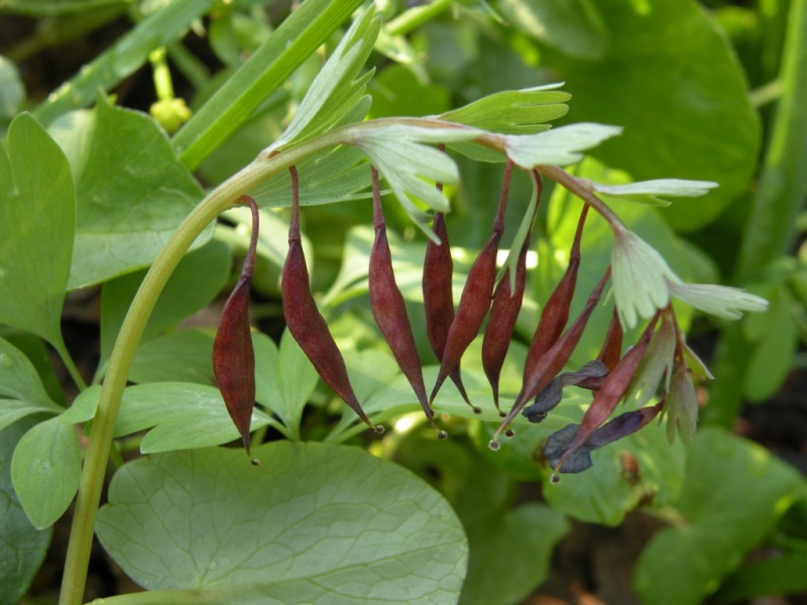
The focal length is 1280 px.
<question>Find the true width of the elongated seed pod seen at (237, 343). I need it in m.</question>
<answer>0.004</answer>
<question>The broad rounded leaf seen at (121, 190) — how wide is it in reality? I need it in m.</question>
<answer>0.021</answer>
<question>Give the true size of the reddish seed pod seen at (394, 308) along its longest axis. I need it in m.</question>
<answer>0.027</answer>
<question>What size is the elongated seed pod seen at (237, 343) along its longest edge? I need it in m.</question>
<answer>0.026</answer>
